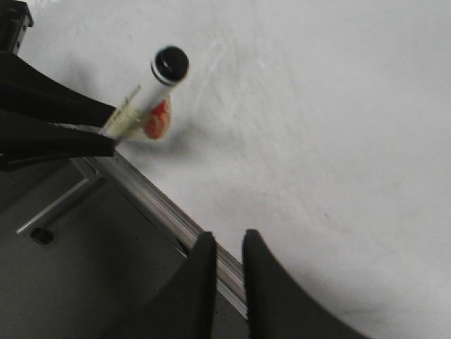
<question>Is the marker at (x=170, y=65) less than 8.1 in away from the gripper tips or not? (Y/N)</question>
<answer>Y</answer>
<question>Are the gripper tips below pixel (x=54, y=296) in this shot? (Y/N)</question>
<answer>N</answer>
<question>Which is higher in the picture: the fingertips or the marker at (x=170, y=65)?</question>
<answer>the marker at (x=170, y=65)</answer>
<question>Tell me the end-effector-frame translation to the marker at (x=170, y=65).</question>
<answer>left 1.0 in / up 2.3 in / forward 2.2 in</answer>
